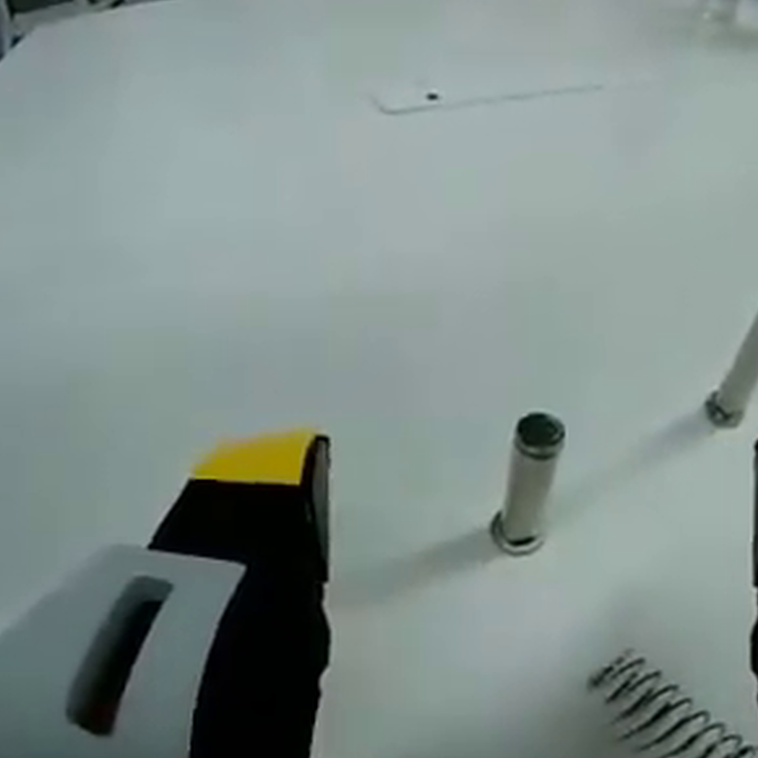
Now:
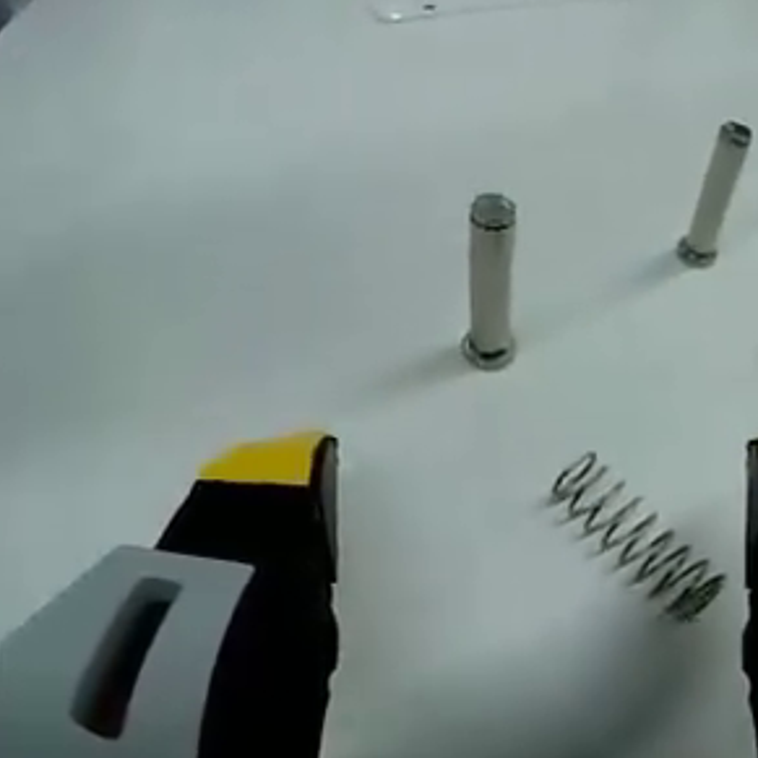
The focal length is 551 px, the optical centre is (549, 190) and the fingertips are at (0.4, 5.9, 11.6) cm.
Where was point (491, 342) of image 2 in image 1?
[522, 531]
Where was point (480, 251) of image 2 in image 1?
[523, 469]
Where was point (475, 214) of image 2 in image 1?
[520, 440]
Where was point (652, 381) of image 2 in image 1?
[685, 559]
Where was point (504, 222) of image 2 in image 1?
[551, 451]
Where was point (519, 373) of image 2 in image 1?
[550, 557]
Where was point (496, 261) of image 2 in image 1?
[538, 479]
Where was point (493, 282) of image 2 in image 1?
[533, 492]
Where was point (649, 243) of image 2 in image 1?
[675, 396]
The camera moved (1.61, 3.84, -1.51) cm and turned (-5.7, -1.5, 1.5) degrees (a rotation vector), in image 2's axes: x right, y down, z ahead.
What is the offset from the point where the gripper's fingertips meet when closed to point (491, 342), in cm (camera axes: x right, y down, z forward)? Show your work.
Match in image 1: (522, 531)
Lens distortion: too large to triangulate
Depth by eye ≈ 16.0 cm
Right of the camera ≈ -1.8 cm
Down from the camera ≈ 4.6 cm
Offset = (right, down, depth) − fingertips = (-1.8, 4.6, 16.0) − (0.4, 5.9, 11.6) = (-2.2, -1.3, 4.4) cm
Would the fingertips close on that exact spot? no
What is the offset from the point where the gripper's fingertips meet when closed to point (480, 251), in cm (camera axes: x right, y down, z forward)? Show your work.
Match in image 1: (523, 469)
Lens distortion: too large to triangulate
Depth by eye ≈ 13.9 cm
Right of the camera = (x − centre x) × depth / focal length = (480 − 549) × 13.9 / 551 = -1.7 cm
Down from the camera = (y − centre y) × depth / focal length = (251 − 190) × 13.9 / 551 = 1.5 cm
Offset = (right, down, depth) − fingertips = (-1.7, 1.5, 13.9) − (0.4, 5.9, 11.6) = (-2.1, -4.4, 2.3) cm
Would the fingertips close on that exact spot? no
